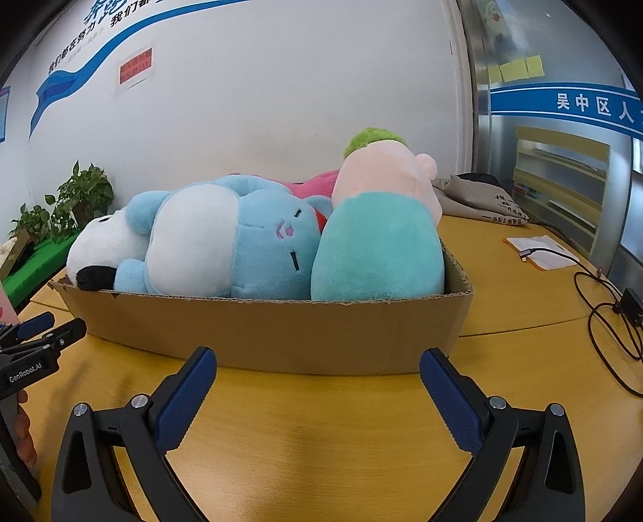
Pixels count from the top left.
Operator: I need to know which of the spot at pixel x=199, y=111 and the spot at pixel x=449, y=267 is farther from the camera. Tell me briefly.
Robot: The spot at pixel x=199, y=111 is more distant.
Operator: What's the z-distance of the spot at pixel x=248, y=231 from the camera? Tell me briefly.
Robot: Its depth is about 170 millimetres.
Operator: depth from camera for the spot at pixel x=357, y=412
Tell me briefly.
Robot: Roughly 154 millimetres.
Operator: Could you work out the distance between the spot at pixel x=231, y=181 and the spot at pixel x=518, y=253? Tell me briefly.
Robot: That's roughly 475 millimetres.
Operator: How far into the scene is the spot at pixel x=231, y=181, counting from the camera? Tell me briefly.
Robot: Approximately 214 millimetres.
